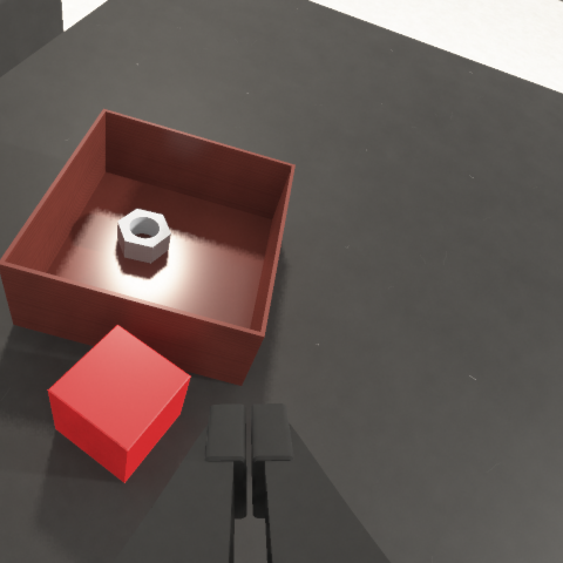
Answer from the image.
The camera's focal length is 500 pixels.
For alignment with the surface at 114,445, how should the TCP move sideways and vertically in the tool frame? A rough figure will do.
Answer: left 7 centimeters / down 11 centimeters
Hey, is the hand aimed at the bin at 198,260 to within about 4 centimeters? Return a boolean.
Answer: false
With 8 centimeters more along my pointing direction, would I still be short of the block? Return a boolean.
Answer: true
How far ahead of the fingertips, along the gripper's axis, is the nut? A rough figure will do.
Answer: 33 centimeters
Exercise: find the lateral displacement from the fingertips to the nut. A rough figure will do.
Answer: left 8 centimeters
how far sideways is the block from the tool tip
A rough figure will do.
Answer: left 7 centimeters
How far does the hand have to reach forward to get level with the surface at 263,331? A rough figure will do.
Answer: 20 centimeters
